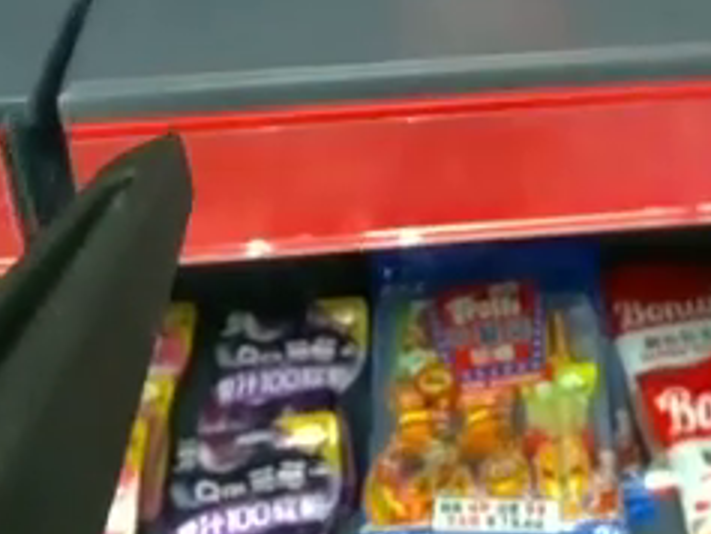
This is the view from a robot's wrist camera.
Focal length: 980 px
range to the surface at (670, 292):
69.4 cm
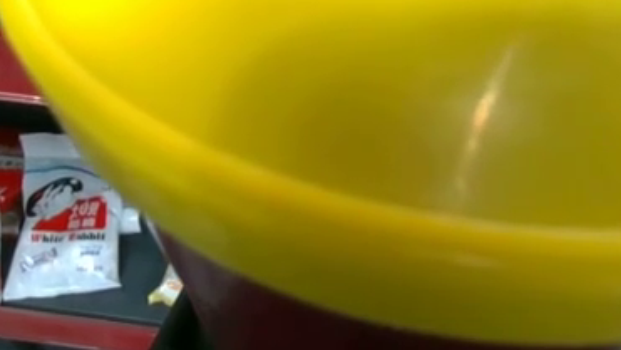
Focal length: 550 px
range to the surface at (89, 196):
69.2 cm
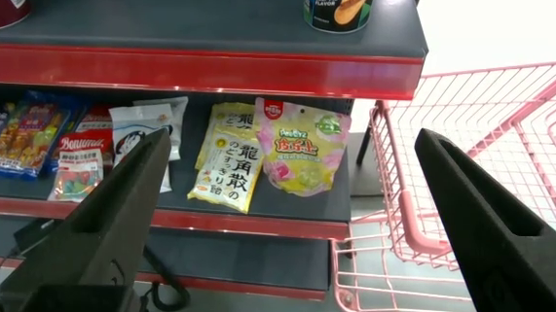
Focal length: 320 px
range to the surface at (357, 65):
29.1 cm
